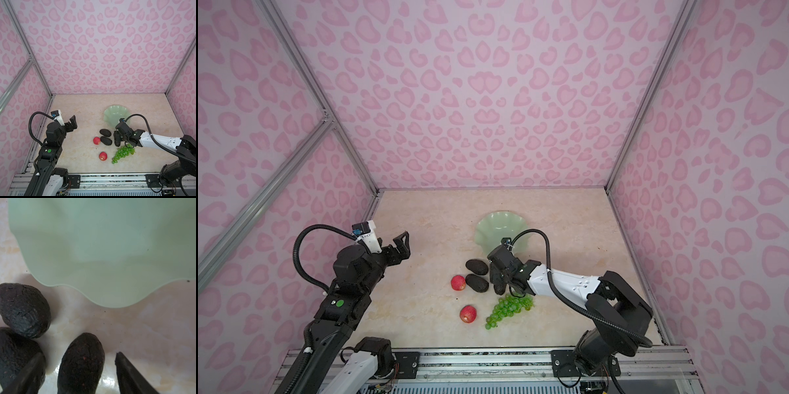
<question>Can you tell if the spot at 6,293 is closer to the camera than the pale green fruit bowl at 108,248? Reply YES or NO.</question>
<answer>YES</answer>
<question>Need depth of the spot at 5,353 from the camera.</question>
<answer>approx. 10.8 cm</answer>
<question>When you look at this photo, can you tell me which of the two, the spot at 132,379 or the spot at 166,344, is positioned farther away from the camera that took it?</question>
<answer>the spot at 166,344</answer>
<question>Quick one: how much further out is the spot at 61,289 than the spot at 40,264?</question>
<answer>approx. 5.3 cm</answer>
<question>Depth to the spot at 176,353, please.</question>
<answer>approx. 14.9 cm</answer>
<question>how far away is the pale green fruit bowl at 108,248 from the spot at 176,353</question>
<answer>approx. 14.8 cm</answer>
